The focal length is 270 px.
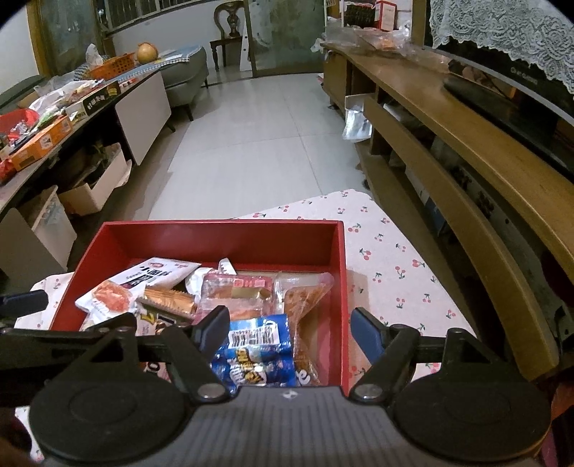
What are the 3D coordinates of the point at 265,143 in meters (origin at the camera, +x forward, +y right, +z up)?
(1.111, -0.104, 0.467)

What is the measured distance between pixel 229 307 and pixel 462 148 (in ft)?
1.082

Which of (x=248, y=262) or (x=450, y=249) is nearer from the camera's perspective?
(x=248, y=262)

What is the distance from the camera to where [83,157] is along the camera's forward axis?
653 mm

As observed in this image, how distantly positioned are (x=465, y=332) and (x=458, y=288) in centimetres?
43.6

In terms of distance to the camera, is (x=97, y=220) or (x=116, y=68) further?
(x=116, y=68)

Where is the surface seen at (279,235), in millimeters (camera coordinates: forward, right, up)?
(266, -9, 14)

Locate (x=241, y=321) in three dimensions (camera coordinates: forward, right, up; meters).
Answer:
(0.207, -0.038, -0.058)

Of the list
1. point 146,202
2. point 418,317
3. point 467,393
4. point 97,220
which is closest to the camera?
point 467,393

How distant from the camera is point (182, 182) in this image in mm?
957

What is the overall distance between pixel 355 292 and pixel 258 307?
0.113 metres

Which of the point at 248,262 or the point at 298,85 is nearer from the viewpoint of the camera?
the point at 248,262

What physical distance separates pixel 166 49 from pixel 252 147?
292.7 cm

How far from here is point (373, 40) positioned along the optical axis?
706mm

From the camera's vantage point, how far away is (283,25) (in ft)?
5.849

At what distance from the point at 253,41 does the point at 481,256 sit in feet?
8.509

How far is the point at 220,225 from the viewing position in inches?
10.34

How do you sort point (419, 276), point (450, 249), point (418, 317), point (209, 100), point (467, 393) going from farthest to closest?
point (209, 100) → point (450, 249) → point (419, 276) → point (418, 317) → point (467, 393)

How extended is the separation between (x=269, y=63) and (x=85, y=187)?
2.185 metres

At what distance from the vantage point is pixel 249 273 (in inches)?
11.78

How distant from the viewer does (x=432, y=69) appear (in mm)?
627

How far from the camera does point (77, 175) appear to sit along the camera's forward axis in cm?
64.0

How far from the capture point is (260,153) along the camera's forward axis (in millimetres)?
1054
